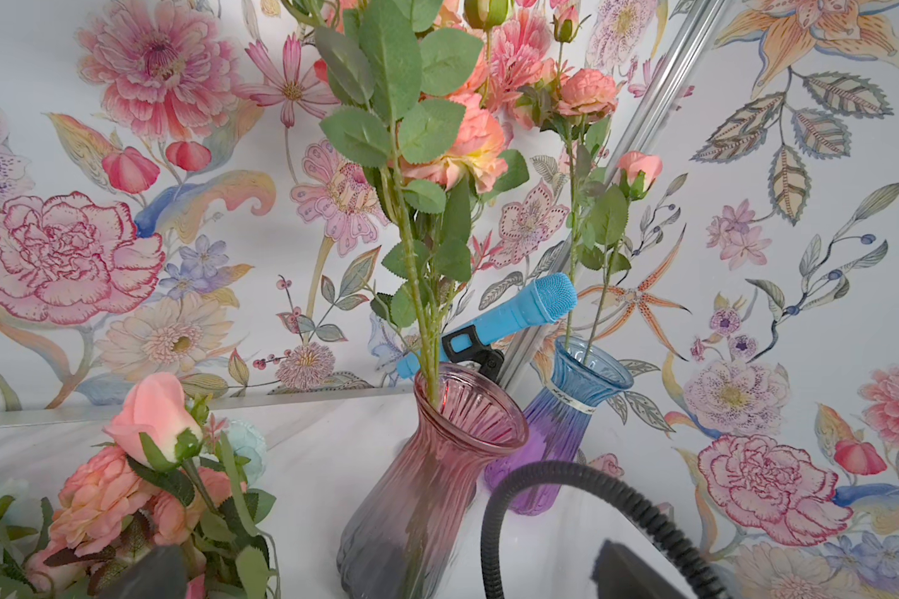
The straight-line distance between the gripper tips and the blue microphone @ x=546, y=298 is 16 inches.
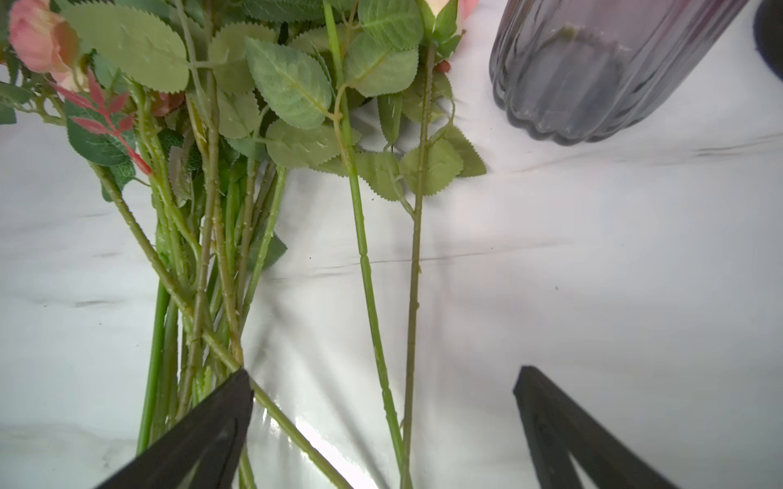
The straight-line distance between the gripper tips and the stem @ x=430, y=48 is 8 inches.
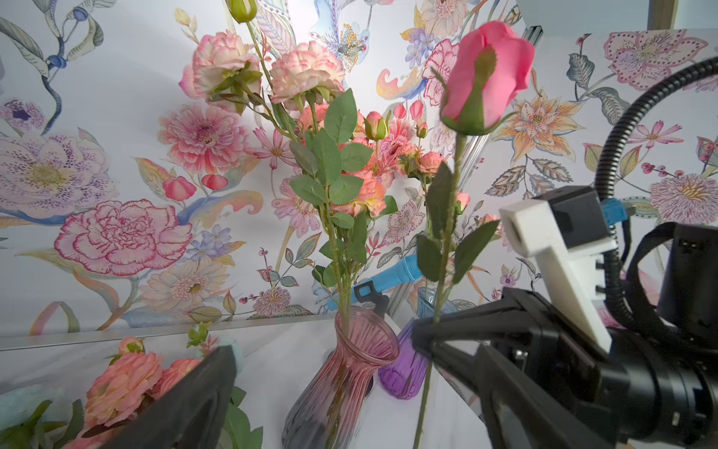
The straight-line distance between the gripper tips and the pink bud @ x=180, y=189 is 17 inches.
